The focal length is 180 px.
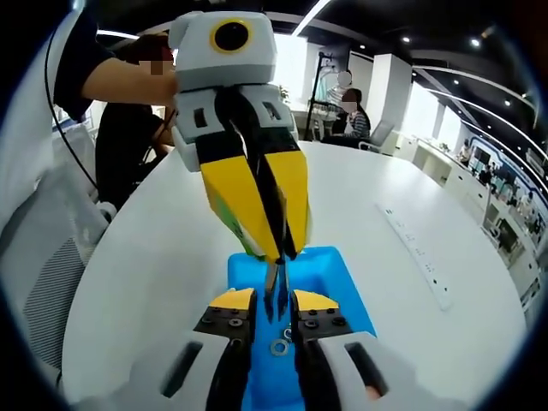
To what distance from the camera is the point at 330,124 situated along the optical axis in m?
2.13

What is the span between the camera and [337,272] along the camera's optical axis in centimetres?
18.4

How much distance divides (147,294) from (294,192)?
0.22 metres

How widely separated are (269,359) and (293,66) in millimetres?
4425

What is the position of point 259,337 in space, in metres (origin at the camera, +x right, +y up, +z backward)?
(-0.016, -0.131, -0.151)

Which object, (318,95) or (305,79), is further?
(305,79)

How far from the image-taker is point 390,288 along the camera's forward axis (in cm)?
20.5

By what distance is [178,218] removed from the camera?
28.0 cm

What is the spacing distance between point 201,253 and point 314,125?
7.491 ft

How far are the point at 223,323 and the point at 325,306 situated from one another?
0.176 feet

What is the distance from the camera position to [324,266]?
0.671 feet

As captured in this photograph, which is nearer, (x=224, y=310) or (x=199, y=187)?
(x=224, y=310)

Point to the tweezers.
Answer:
[282, 292]

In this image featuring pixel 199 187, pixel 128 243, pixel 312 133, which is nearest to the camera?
pixel 128 243

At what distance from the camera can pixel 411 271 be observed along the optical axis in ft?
0.75

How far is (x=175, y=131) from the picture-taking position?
88mm

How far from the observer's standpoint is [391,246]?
276 mm

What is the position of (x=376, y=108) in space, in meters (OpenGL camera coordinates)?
(2.276, 2.279, -3.139)
